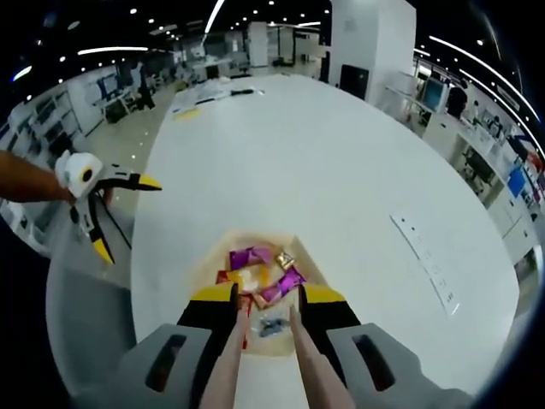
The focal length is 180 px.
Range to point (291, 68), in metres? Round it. 4.79 metres
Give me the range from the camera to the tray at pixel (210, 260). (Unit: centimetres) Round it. 28 centimetres
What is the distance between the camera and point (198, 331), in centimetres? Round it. 5 centimetres
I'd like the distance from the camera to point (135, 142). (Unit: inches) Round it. 103 inches
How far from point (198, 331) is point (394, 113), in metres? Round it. 3.10 metres
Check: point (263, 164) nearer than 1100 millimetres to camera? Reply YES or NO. YES
